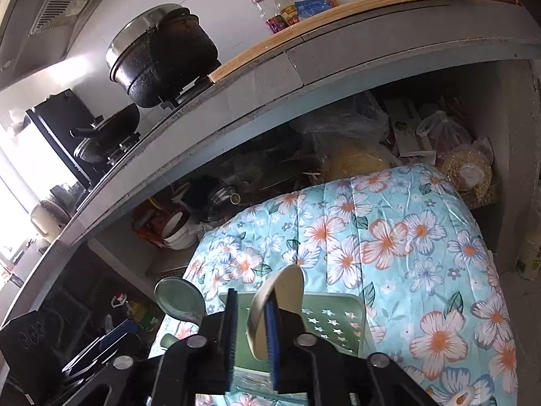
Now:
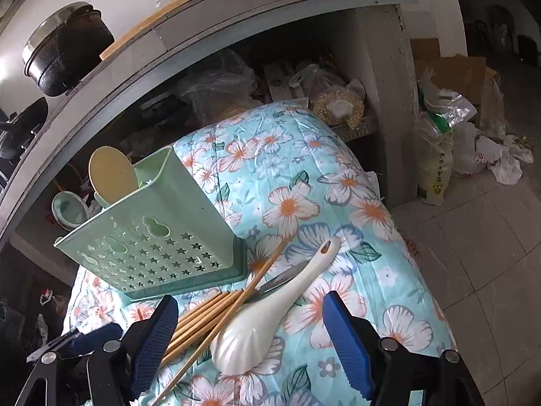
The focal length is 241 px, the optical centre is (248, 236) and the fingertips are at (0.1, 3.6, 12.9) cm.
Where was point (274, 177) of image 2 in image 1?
[428, 295]
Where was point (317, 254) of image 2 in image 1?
[452, 401]
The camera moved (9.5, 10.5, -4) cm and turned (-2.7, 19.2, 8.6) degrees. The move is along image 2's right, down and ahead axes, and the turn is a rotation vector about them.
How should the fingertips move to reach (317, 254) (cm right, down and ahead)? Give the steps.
Match in image 1: (452, 401)
Lens distortion: too large to triangulate
Estimated depth: about 22.8 cm
Right of the camera: about 6.8 cm
Down from the camera: about 1.7 cm
Offset = (right, down, depth) - fingertips = (6.8, 1.7, 22.8) - (0.1, 3.6, 12.9) = (6.7, -1.9, 9.9) cm
Would closing now pinch that exact spot? no
